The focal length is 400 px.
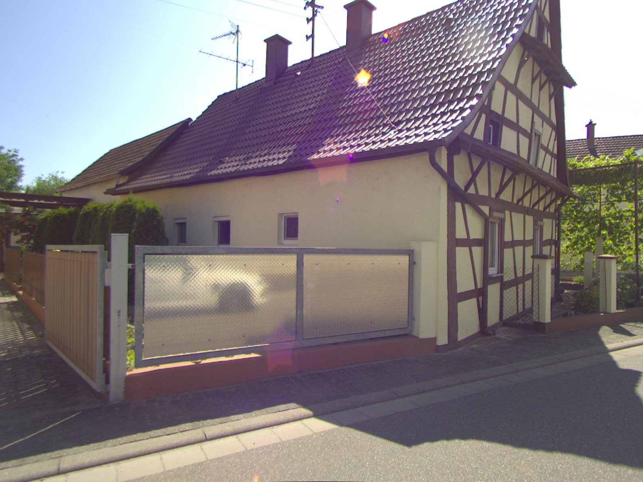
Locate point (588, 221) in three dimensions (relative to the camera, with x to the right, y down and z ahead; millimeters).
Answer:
(9798, -698, 14500)

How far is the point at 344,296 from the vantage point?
506cm

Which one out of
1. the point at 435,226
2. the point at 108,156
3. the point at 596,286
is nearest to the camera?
the point at 435,226

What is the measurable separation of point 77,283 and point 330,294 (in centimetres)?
282

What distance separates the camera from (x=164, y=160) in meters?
12.8

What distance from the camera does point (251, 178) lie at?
8.42 m

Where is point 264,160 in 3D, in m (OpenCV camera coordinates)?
(-1.15, -1.56, 8.02)

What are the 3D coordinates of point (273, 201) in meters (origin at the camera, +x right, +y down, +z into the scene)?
(-0.97, -0.76, 7.96)

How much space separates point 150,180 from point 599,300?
1140cm

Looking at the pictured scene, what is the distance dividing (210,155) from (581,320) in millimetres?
9298

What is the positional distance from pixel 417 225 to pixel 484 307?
7.16ft

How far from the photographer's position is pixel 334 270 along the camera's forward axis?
16.4 ft

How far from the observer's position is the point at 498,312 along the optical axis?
7535 mm

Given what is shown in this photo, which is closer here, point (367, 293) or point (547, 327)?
point (367, 293)

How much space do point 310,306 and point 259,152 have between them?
4.72 m

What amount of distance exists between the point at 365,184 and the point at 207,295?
3.35 metres

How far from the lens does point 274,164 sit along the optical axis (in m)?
7.44

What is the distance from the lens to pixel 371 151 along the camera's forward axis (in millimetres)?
6101

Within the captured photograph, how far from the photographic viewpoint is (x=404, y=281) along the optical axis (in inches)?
224

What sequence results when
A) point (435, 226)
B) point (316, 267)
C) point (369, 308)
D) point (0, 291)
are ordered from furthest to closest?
point (0, 291) → point (435, 226) → point (369, 308) → point (316, 267)

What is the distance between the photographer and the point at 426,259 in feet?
18.6

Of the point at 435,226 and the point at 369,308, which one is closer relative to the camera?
the point at 369,308
